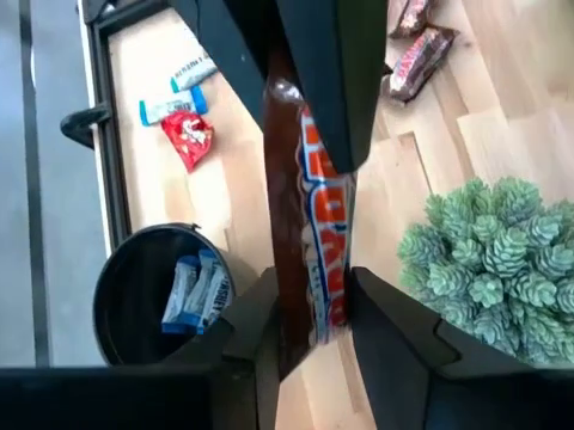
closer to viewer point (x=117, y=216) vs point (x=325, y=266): point (x=325, y=266)
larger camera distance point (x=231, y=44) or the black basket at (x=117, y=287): the black basket at (x=117, y=287)
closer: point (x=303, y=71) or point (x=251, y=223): point (x=303, y=71)
